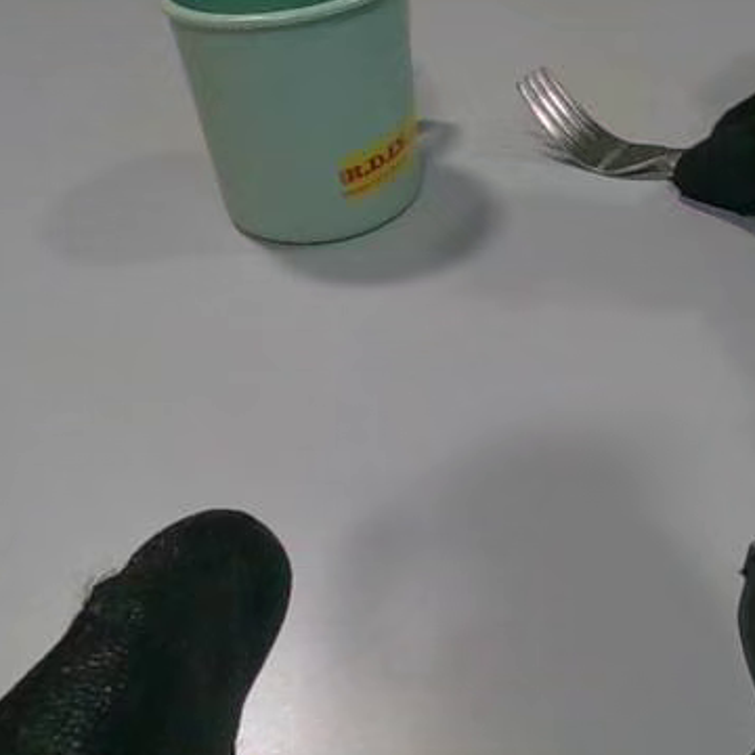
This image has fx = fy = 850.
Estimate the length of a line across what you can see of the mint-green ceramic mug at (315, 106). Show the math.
Actual size ≈ 7.0 cm
Opposite edges: (200, 115), (411, 99)
Apparent size = √((411 − 200)² + (115 − 99)²) = 212 px
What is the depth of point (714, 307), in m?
0.26
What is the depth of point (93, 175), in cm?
32.9
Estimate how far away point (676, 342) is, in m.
0.25
